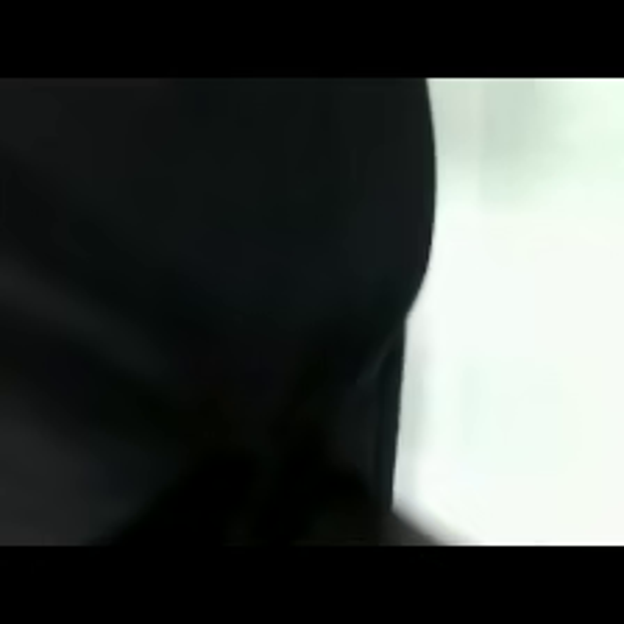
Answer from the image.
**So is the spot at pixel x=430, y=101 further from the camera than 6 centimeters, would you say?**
yes

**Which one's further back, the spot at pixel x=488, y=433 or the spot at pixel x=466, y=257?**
spot at pixel x=488, y=433

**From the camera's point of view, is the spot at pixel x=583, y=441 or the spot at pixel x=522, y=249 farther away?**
spot at pixel x=583, y=441

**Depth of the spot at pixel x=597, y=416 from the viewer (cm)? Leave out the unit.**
17.9

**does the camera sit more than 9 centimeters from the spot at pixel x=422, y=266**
yes

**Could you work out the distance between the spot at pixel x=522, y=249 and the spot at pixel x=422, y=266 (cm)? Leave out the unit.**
2.5

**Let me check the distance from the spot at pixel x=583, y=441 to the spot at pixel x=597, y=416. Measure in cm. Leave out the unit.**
1.0

